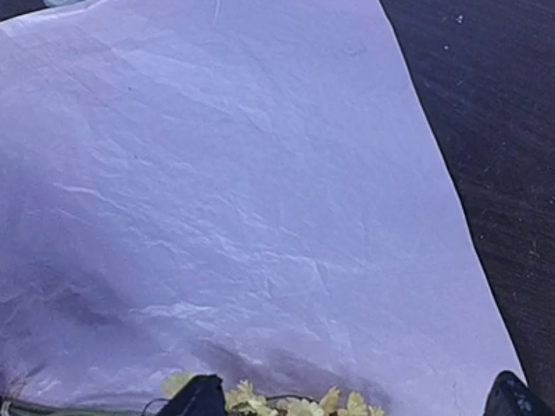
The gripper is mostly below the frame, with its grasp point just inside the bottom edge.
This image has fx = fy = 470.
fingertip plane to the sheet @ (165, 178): 189 mm
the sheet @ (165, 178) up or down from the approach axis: down
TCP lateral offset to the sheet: 117 mm to the left
